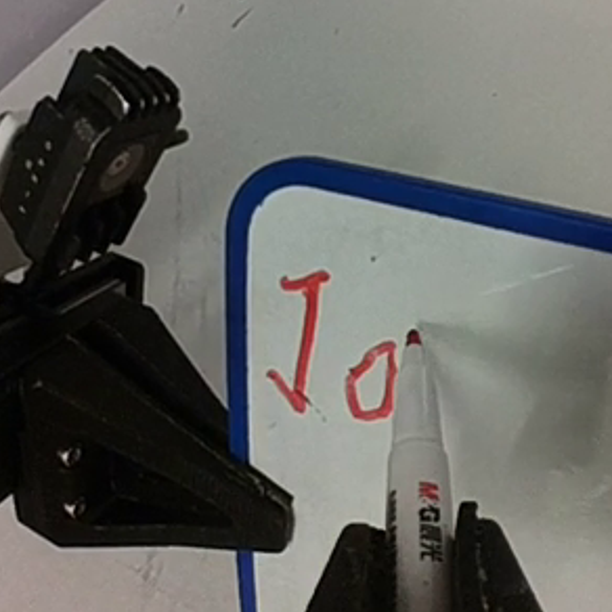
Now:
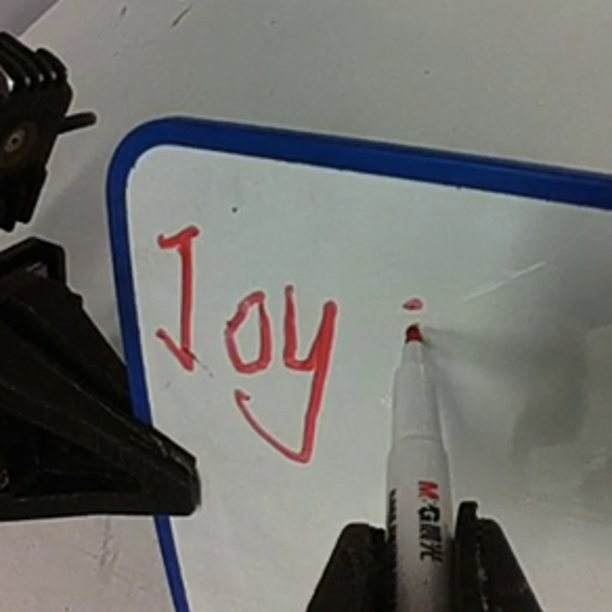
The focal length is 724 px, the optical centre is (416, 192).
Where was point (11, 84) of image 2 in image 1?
[126, 107]
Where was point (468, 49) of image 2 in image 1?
[535, 72]
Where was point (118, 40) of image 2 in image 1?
[174, 38]
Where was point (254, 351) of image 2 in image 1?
[376, 399]
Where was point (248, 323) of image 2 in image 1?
[373, 372]
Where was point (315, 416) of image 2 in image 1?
hidden
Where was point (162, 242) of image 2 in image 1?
[286, 283]
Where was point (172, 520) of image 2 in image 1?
[257, 555]
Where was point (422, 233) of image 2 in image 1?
[577, 297]
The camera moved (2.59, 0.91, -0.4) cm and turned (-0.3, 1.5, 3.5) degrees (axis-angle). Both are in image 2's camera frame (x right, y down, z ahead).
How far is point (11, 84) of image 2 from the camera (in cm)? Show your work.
Match in image 1: (126, 107)
Lens distortion: too large to triangulate
Depth by eye ≈ 15.1 cm
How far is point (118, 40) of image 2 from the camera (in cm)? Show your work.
Match in image 1: (174, 38)
Lens distortion: too large to triangulate
Depth by eye ≈ 52.7 cm
